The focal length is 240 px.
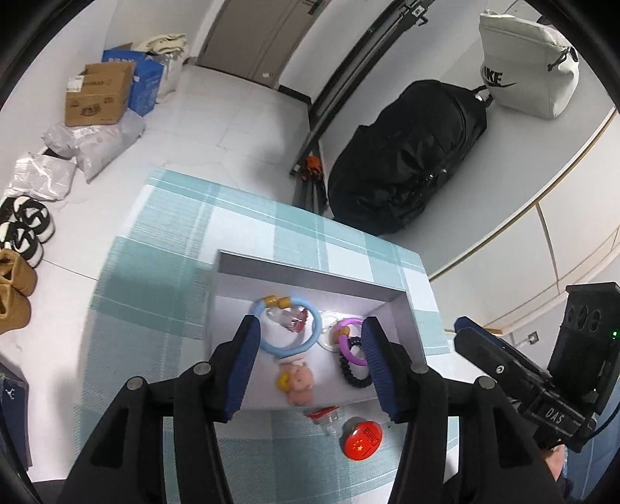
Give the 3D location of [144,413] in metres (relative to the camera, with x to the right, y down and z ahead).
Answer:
(-0.052, 0.047, 0.050)

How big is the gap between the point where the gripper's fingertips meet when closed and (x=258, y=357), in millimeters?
76

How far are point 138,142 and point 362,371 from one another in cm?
113.4

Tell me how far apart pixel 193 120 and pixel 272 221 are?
3.805 feet

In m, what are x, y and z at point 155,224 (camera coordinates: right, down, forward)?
(-0.146, -0.038, 0.191)

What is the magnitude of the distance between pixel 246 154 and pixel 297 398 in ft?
3.704

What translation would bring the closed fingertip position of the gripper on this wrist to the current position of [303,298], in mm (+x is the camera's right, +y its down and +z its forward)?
(-4, -5, 78)

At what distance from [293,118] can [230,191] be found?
1673mm

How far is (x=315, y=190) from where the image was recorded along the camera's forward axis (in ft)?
3.454

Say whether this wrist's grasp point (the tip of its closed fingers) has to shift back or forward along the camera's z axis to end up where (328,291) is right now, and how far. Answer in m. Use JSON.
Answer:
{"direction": "forward", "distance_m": 0.075}

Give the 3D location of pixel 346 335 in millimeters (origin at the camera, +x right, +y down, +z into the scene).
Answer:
(34, 65, 211)

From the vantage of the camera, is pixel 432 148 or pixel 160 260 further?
pixel 432 148

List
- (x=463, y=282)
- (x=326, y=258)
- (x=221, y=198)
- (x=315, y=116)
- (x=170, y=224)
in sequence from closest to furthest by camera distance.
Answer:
(x=170, y=224)
(x=221, y=198)
(x=326, y=258)
(x=463, y=282)
(x=315, y=116)

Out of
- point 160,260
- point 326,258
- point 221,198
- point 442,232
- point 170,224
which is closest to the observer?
point 160,260

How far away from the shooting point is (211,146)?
0.952 metres

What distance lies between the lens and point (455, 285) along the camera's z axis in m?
0.525

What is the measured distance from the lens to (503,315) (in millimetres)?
837

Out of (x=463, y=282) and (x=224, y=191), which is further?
(x=463, y=282)

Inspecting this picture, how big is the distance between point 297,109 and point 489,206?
191.8cm

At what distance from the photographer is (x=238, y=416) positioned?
0.145 metres

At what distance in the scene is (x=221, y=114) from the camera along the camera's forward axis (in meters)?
1.153

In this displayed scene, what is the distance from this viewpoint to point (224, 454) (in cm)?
12.2

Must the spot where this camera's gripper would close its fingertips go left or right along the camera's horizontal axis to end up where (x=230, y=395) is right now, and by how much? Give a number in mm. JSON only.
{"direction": "left", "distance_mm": 26}

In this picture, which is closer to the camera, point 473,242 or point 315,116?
point 473,242

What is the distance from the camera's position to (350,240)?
0.333 metres

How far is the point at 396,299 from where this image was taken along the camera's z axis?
23.2 centimetres

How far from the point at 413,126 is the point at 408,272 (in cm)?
29.7
